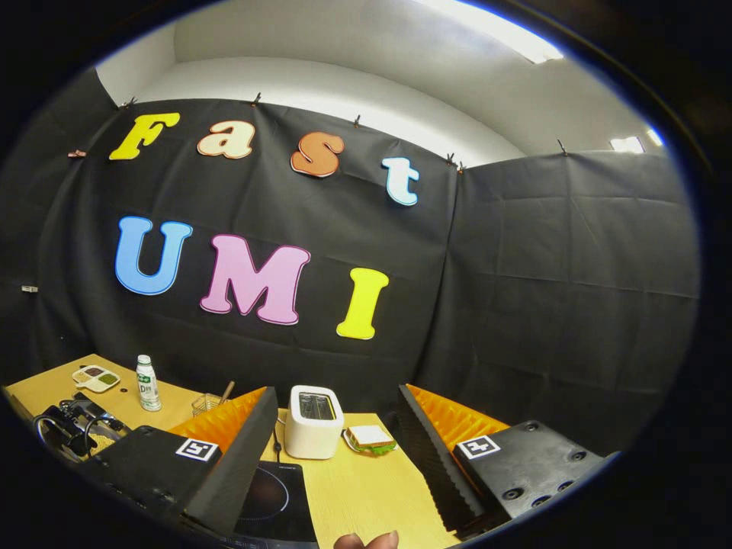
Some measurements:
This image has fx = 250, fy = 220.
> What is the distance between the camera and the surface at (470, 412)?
Roughly 3.9 inches
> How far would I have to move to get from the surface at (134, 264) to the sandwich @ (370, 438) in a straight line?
Roughly 42.0 inches
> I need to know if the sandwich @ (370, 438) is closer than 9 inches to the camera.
No
